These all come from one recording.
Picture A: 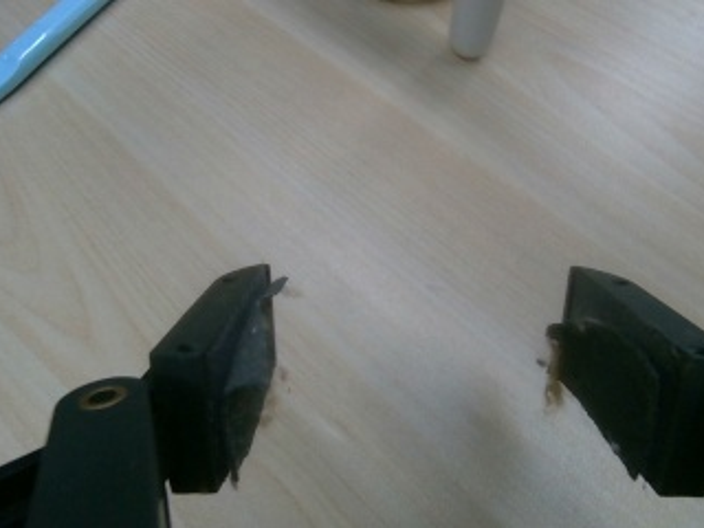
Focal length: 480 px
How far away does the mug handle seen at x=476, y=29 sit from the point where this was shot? It's roughly 17.4 centimetres from the lens.
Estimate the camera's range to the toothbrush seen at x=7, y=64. About 18.7 centimetres from the camera.
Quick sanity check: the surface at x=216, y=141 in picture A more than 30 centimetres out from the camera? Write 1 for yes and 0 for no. 0
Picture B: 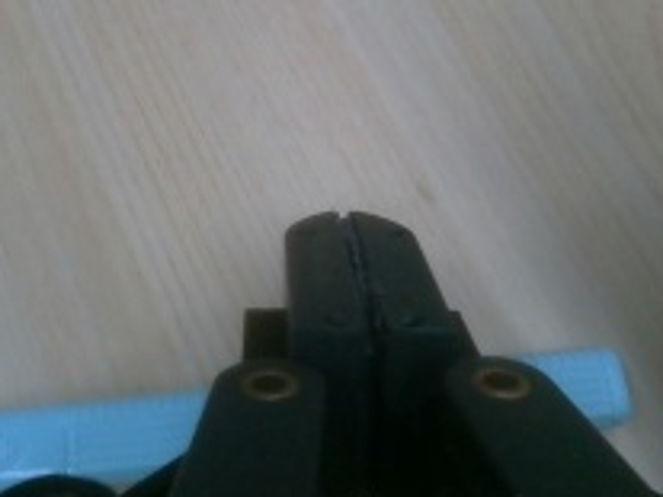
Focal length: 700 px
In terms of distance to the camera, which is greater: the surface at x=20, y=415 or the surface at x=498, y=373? The more distant is the surface at x=20, y=415.
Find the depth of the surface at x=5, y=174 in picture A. Approximately 17.0 centimetres.
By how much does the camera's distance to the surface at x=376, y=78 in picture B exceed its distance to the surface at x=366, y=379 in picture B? Approximately 5.2 centimetres.
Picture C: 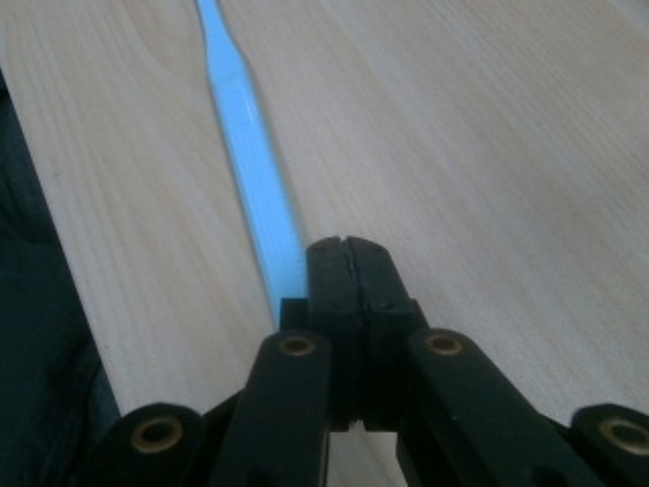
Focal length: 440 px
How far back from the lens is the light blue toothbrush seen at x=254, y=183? It's about 12.8 centimetres away.
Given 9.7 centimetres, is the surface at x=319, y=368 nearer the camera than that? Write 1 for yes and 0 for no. 1
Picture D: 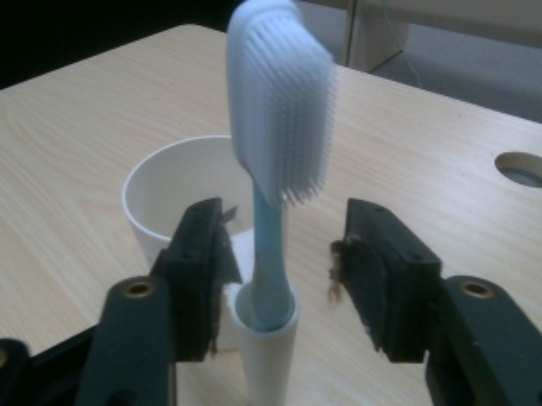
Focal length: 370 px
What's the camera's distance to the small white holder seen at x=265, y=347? Maybe 12.5 centimetres.
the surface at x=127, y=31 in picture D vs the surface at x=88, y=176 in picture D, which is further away The surface at x=127, y=31 in picture D is the farther one.
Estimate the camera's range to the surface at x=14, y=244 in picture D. 26.2 centimetres.
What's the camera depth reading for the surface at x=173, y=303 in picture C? Looks like 12.0 centimetres.
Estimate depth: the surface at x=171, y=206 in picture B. It's about 12.0 centimetres away.
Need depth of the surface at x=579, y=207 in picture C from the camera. The surface at x=579, y=207 in picture C sits about 12.7 centimetres away.
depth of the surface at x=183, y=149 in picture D I'd estimate 18.8 centimetres.
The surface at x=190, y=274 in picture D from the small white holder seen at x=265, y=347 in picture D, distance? Around 6.6 centimetres.
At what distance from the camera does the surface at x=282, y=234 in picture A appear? About 15.6 centimetres.
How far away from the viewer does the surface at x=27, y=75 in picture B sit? Its depth is about 12.5 centimetres.
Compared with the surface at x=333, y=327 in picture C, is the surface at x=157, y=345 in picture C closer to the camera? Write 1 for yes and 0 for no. 0
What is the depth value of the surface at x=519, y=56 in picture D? 169.2 centimetres.
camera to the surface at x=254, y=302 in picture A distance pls I'd say 8.6 centimetres.
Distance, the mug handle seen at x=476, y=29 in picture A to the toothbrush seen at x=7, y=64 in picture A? Best guess: 17.8 centimetres.
